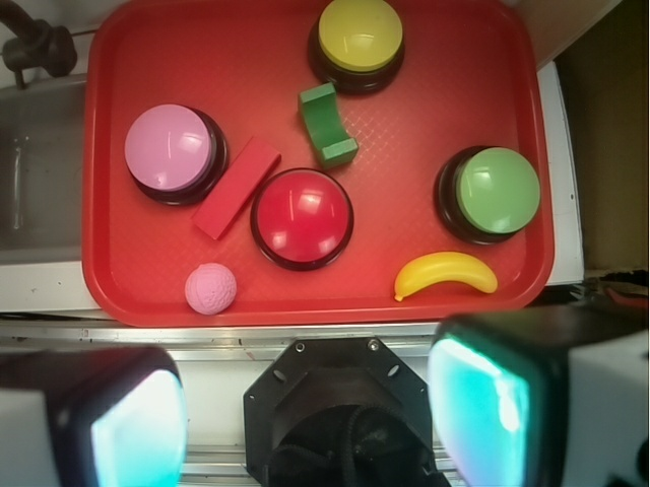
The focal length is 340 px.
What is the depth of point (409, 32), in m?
0.322
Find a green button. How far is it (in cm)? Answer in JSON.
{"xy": [490, 192], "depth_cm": 27.4}
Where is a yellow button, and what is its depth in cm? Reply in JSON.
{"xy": [360, 40], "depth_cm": 28.5}
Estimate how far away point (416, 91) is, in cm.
31.9
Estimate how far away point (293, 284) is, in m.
0.310
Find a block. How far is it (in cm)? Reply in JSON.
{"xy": [327, 125], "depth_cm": 30.2}
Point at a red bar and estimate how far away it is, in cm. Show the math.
Location: (237, 188)
Endpoints: (222, 177), (249, 198)
Span in the image = √((249 - 222)² + (198 - 177)²) = 34 px
True span ≈ 3.1 cm
Depth = focal length × true span / span in the image = 340 × 3.1 / 34 = 31.0 cm
